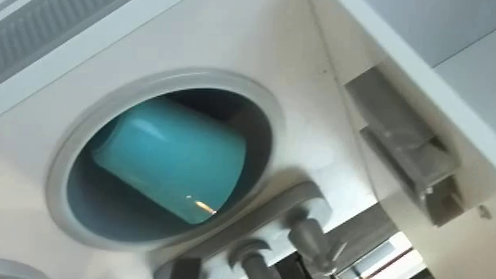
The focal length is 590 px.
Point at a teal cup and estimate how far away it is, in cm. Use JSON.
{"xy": [171, 151], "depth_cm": 37.1}
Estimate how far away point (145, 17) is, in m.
0.293
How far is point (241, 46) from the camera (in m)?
0.330
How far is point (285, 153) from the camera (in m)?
0.426
